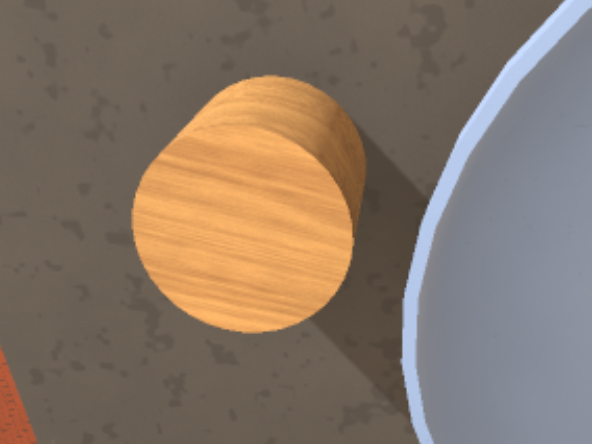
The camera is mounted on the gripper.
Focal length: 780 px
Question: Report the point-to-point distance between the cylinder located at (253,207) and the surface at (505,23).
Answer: 3.3 inches

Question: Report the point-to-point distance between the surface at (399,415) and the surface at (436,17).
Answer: 5.1 inches

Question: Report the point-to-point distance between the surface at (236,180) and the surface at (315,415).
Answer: 4.5 inches

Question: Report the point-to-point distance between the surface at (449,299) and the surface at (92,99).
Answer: 4.6 inches

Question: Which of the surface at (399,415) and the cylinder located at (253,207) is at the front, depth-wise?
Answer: the cylinder located at (253,207)

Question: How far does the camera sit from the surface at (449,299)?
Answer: 7.7 inches

